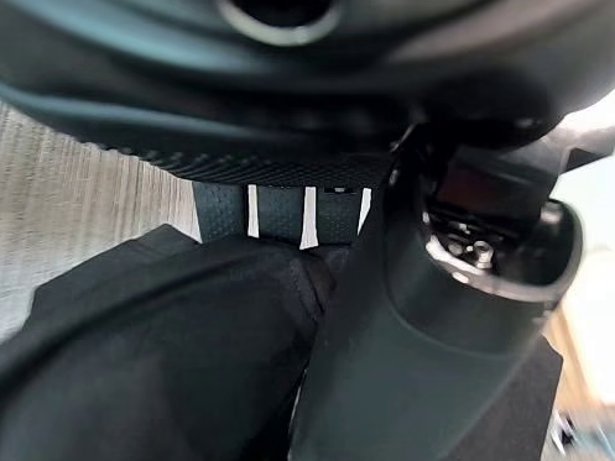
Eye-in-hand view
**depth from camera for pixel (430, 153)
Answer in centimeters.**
6.5

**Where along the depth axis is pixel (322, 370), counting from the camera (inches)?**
3.1

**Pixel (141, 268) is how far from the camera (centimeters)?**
13.0

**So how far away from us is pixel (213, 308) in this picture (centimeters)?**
12.2

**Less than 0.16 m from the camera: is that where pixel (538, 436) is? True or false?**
True.

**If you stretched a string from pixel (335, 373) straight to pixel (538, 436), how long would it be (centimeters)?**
7.9

